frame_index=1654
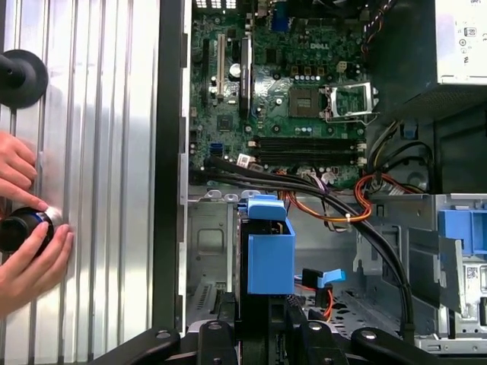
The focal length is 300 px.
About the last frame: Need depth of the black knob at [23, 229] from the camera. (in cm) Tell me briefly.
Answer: Somewhere near 37 centimetres.
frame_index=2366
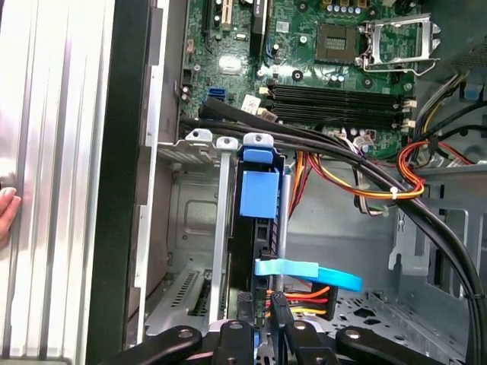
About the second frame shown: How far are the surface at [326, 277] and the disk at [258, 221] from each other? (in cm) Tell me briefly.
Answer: Around 5 centimetres.
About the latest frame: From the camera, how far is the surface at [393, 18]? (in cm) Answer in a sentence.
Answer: The camera is 31 centimetres from the surface at [393, 18].
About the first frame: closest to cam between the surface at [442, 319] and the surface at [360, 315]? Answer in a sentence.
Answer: It's the surface at [442, 319].
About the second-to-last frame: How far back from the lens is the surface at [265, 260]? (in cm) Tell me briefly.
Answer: 12 centimetres or so.
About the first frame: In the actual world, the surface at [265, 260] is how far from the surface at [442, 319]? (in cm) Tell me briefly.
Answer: Around 24 centimetres, point to point.
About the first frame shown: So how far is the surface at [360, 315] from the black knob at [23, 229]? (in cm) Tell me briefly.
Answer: Approximately 42 centimetres.
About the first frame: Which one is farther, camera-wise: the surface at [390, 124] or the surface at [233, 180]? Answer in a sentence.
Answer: It's the surface at [390, 124].
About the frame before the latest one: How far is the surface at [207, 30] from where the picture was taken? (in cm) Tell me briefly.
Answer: Around 42 centimetres.
